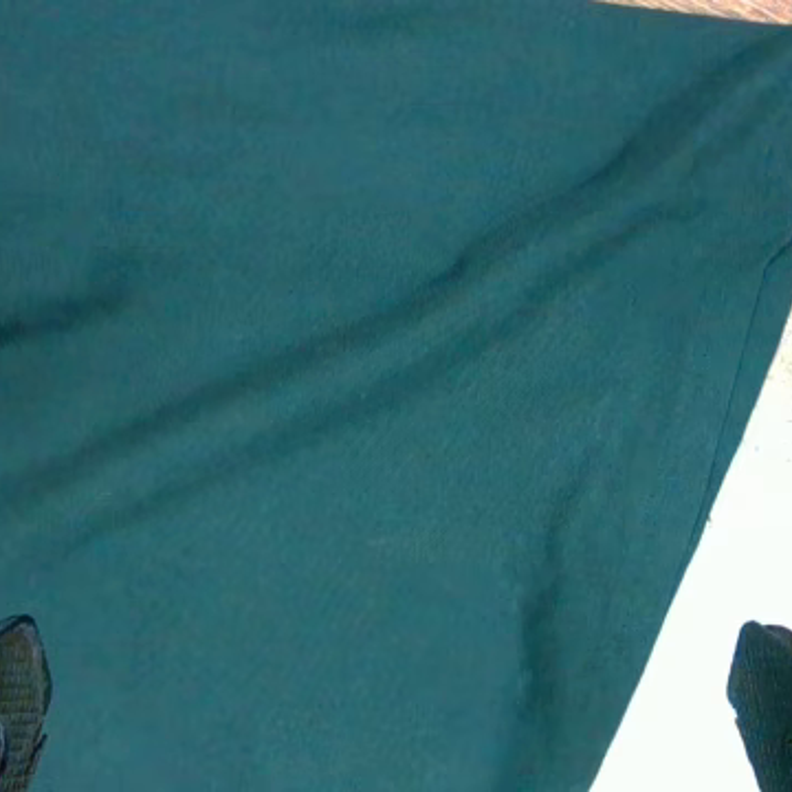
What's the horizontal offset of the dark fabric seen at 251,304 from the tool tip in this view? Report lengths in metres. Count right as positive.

-0.056

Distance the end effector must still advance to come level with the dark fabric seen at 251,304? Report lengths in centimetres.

17.5

